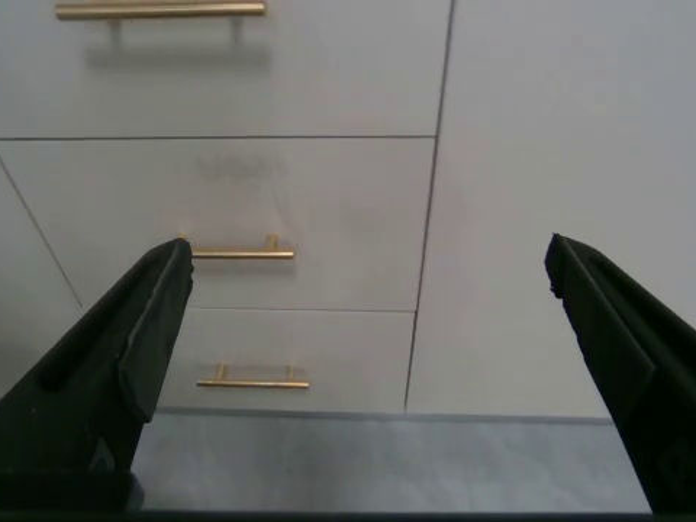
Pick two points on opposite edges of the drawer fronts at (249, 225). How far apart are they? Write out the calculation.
True span ≈ 40.5 cm
Endpoints: (39, 225), (424, 225)
Span in the image = 424 − 39 = 385 px
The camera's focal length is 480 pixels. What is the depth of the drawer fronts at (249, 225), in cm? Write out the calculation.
Depth = focal length × true span ÷ span in the image = 480 × 40.5 ÷ 385 = 50.5 cm
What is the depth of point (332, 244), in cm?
51.5
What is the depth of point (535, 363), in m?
0.670
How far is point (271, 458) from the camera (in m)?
0.769
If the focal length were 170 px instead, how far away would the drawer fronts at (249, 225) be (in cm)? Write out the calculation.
Depth = focal length × true span ÷ span in the image = 170 × 40.5 ÷ 385 = 17.9 cm
